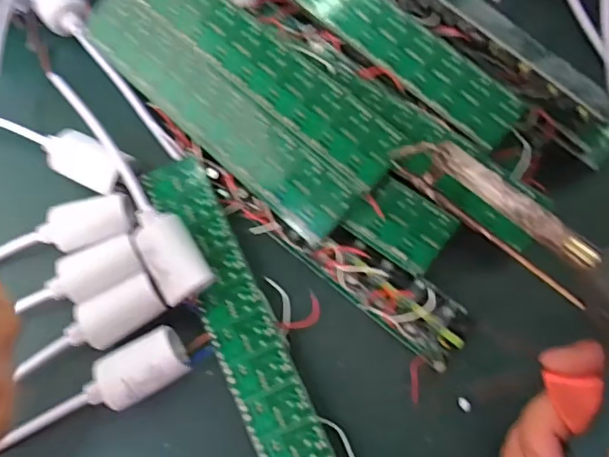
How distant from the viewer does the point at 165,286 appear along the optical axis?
0.26 metres

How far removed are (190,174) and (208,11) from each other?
9.6 centimetres

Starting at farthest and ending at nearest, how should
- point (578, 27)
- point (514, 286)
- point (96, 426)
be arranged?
point (578, 27)
point (514, 286)
point (96, 426)

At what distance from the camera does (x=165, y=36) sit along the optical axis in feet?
0.98

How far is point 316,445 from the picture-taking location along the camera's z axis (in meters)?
0.27

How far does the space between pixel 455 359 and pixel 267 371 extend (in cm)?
10.6

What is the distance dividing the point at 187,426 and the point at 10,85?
250 millimetres

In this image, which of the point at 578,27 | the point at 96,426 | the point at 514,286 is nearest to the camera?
the point at 96,426

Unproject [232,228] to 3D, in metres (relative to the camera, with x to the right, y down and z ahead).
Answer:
(-0.042, 0.000, 0.296)

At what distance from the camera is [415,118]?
0.961 feet

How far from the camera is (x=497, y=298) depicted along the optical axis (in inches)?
12.33

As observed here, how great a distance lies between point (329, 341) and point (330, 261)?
46 millimetres

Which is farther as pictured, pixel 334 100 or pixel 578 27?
pixel 578 27

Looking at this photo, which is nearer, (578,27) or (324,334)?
(324,334)

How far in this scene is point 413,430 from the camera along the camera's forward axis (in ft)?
0.94

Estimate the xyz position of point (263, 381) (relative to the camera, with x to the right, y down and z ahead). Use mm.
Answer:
(-22, 80, 277)

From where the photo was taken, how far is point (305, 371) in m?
0.30

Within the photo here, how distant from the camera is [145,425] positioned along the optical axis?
288mm

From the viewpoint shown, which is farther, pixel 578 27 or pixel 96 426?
pixel 578 27

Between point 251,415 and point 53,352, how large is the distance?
0.360 ft

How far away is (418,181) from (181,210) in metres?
0.13

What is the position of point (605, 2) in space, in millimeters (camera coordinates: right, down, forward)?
(190, -144, 337)

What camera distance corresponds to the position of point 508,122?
0.29 m
